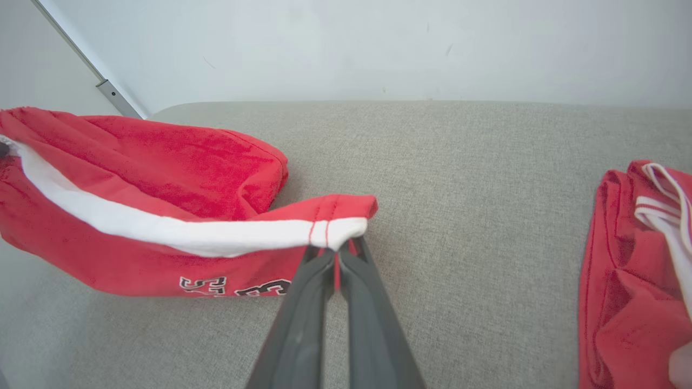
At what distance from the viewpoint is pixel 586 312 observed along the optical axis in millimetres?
135

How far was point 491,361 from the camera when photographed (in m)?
0.137

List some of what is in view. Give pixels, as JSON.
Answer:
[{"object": "garment", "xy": [135, 216]}]

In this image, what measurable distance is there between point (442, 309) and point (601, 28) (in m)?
0.414

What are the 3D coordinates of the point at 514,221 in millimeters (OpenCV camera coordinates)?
(119, 20, 182)

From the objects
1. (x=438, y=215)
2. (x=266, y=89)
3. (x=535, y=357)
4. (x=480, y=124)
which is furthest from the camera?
(x=266, y=89)

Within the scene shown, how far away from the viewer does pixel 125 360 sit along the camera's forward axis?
199mm

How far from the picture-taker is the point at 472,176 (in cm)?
21.6

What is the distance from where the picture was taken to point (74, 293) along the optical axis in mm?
261

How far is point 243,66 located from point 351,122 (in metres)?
0.425

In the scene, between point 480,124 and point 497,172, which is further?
point 480,124

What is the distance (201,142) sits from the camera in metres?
0.223

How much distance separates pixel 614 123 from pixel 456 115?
0.453 feet

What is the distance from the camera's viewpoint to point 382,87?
1.654 ft

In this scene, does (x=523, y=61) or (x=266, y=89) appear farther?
(x=266, y=89)

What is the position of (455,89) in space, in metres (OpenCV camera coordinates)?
(0.192, -0.177, 0.452)

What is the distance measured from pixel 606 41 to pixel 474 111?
0.229 m

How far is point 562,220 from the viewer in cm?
17.4
